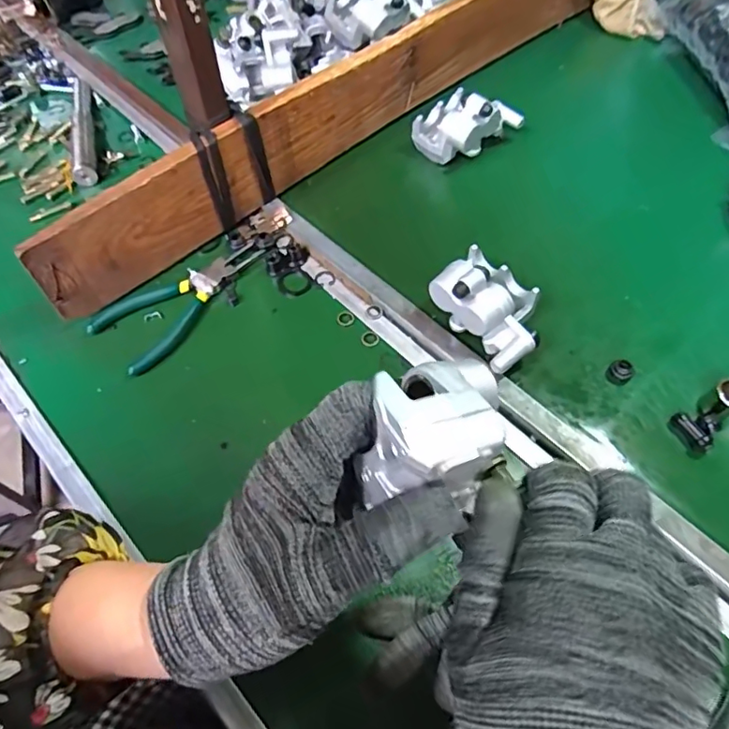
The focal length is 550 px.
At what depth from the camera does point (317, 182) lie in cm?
58.7

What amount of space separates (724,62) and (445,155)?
342 millimetres

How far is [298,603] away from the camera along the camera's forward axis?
0.624 feet

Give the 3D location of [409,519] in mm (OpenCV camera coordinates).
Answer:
(16, 55, 194)

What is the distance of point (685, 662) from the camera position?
7.30 inches

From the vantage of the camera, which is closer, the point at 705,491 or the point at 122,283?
the point at 705,491

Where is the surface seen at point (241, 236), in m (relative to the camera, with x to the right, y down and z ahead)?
(-0.120, -0.125, 0.536)

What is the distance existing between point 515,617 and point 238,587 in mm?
98

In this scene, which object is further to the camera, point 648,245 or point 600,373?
point 648,245

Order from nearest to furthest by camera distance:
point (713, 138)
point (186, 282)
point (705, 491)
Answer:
point (705, 491) → point (186, 282) → point (713, 138)

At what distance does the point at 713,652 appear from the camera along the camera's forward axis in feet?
0.636

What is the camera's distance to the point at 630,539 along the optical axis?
0.198 metres

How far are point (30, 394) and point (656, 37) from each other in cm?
86.4

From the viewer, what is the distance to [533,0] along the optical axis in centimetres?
67.0

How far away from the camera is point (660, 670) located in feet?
0.600

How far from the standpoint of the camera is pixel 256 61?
0.606m

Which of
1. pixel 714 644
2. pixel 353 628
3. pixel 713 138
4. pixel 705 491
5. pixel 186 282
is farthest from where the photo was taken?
pixel 713 138

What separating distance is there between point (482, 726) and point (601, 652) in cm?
4.9

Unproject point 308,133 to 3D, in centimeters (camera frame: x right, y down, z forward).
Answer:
(-5.5, -22.8, 54.3)

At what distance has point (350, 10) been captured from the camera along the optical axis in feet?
1.966

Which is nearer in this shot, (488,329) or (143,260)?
(488,329)

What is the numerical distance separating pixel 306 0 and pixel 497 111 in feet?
0.877

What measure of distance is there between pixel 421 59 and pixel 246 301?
13.14 inches
